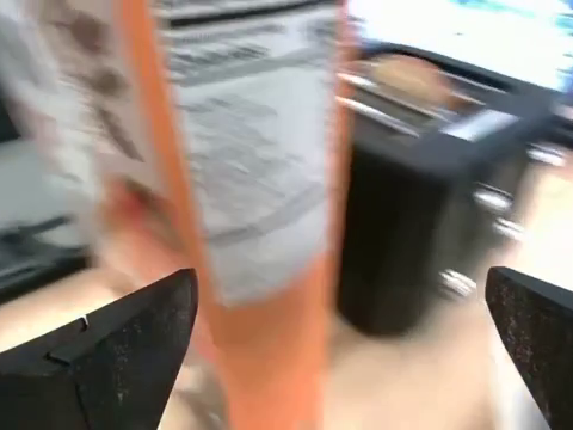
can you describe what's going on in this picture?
it's a blurry close-up of a tabletop, with an orange package with a pale printed panel standing in the middle. behind it is a bulky black object with some shiny metallic bits, and there's more blurry stuff off to the left. two dark gripper fingers poke in from the lower left and right edges.
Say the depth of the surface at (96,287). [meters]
0.37 m
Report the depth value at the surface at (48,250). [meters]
0.40 m
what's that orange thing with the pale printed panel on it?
it looks like an orange box or package with a printed label.
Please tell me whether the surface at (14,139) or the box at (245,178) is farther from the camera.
the surface at (14,139)
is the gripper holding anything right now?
no, the fingers are wide open and don't seem to be gripping anything.
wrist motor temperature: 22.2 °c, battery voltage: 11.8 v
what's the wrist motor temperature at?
the wrist motor is at 22.2 °c.
